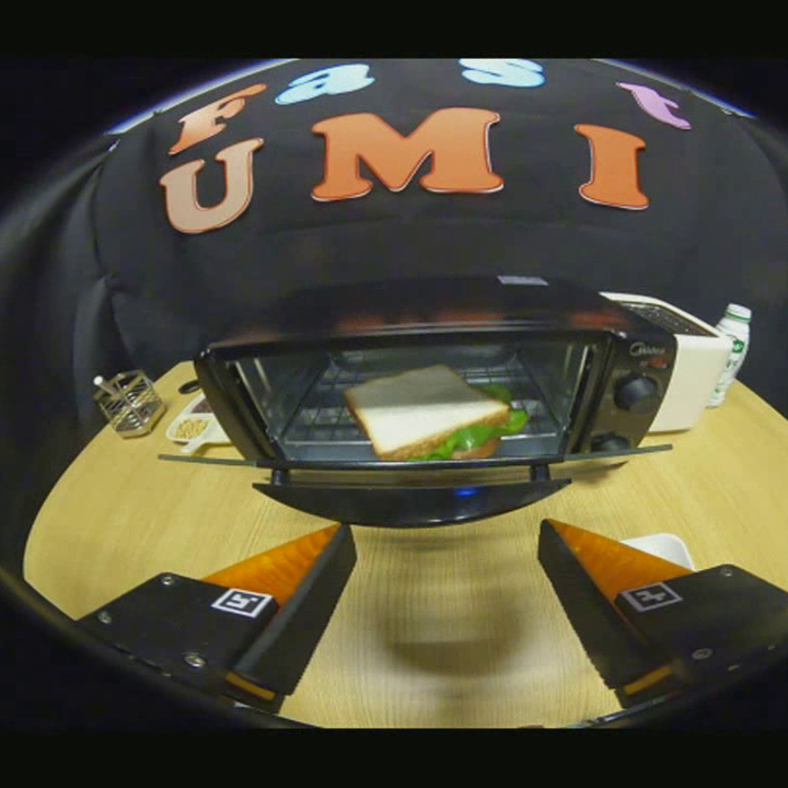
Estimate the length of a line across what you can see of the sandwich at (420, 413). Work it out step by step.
Real size: about 13.4 cm
Opposite edges: (355, 417), (516, 409)
Apparent size = sqrt((516 - 355)^2 + (417 - 409)^2) = 161 px
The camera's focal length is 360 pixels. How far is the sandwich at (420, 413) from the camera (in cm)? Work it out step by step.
Distance = focal length * real size / apparent size = 360 * 13.4 / 161 = 30.0 cm
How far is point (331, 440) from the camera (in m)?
0.345
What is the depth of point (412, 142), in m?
0.440
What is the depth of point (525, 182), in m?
0.492
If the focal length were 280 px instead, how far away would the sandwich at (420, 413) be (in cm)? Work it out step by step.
Distance = focal length * real size / apparent size = 280 * 13.4 / 161 = 23.3 cm
